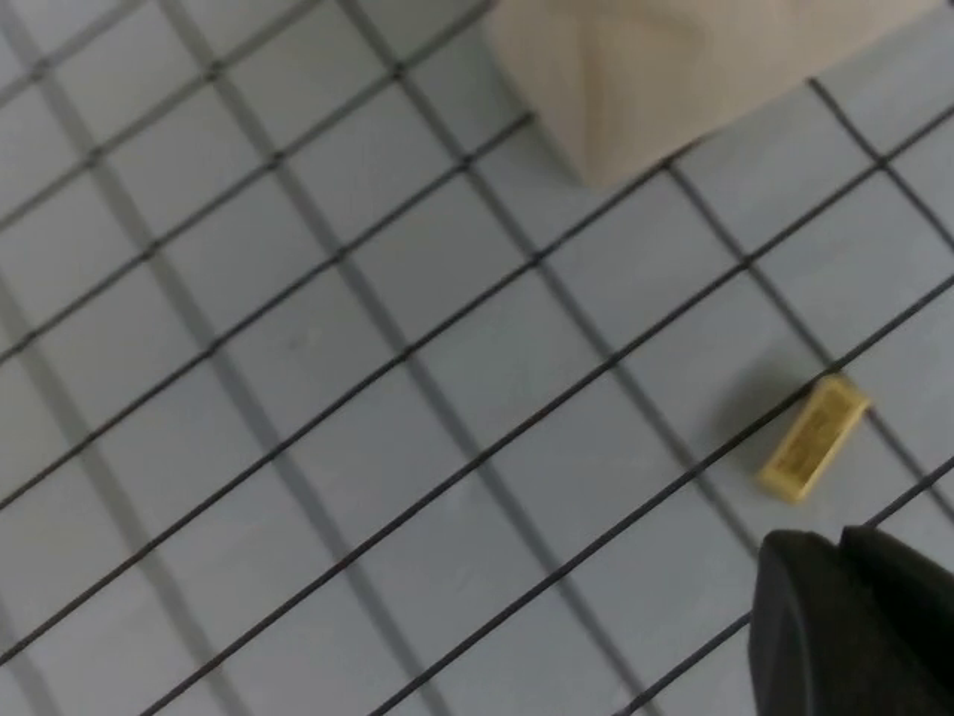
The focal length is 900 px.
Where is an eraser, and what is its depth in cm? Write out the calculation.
Location: (813, 436)
Opposite edges: (775, 494), (851, 382)
Size in the image = sqrt((851 - 775)^2 + (494 - 382)^2) = 135 px
Real size ≈ 3.9 cm
Distance = focal length * real size / size in the image = 900 * 3.9 / 135 = 26.0 cm
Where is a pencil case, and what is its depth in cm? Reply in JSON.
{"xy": [656, 75], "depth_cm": 25.3}
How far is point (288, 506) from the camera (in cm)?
29.5
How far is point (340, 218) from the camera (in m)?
0.31
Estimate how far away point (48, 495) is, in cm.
30.7
